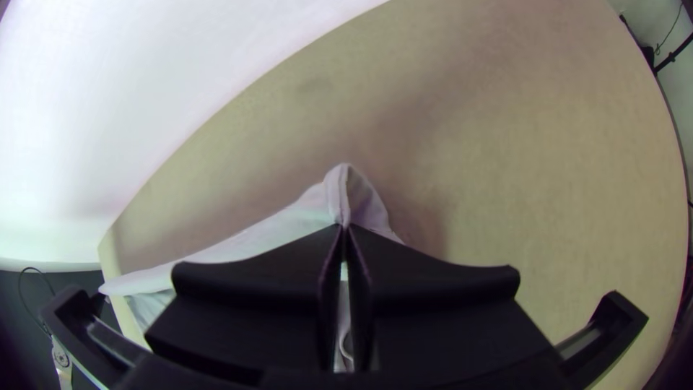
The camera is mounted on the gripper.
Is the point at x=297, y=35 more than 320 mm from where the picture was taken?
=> no
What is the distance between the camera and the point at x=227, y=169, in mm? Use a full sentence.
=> The point at x=227, y=169 lies at roughly 213 mm from the camera.
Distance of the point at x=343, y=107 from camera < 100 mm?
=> no
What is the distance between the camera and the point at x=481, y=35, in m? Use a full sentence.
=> Seen from the camera, the point at x=481, y=35 lies at a depth of 0.143 m.
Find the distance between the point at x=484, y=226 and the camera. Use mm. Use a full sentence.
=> The depth of the point at x=484, y=226 is 133 mm.
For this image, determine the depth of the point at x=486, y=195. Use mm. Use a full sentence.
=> The point at x=486, y=195 lies at roughly 135 mm from the camera.
